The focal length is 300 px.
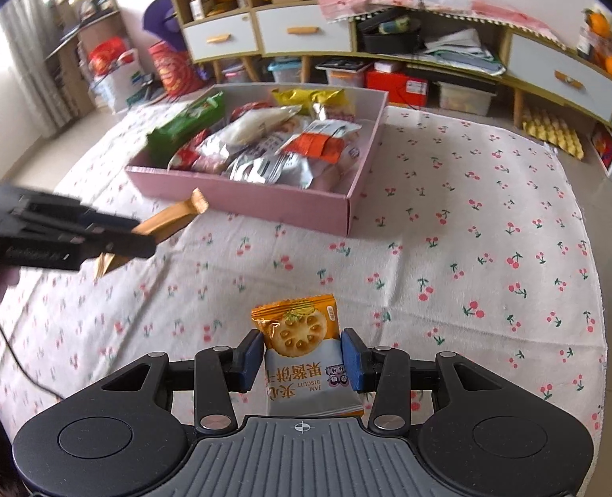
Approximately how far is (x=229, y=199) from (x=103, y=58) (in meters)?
1.82

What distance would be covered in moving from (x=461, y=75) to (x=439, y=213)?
2.914ft

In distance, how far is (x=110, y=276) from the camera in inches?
9.71

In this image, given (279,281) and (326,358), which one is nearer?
(326,358)

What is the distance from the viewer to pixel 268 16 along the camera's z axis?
86.3 cm

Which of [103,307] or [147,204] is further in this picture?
[147,204]

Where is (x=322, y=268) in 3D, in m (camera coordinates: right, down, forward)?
(0.013, 0.015, 0.227)

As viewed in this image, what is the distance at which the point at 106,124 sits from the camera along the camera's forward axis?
4.851 ft

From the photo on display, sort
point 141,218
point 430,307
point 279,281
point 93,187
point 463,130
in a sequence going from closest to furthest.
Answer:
point 430,307 → point 279,281 → point 141,218 → point 463,130 → point 93,187

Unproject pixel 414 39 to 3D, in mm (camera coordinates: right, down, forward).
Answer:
(369, -719, 775)

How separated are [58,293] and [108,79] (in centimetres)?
173.8

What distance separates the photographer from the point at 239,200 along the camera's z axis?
25.3cm

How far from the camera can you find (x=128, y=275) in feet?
0.80

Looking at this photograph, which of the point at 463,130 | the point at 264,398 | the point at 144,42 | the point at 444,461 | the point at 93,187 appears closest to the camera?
the point at 444,461

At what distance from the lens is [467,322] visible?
0.599 ft

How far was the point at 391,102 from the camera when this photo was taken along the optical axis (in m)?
0.99

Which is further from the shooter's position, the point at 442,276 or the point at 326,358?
the point at 442,276

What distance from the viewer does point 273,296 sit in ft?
0.71

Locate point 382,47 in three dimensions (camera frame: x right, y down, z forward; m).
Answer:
(0.262, -0.696, 0.828)

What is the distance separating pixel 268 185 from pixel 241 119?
0.11 metres

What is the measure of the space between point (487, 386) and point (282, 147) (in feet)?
0.80

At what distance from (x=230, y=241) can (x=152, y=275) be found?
7.9 cm

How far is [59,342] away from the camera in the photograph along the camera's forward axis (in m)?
0.21
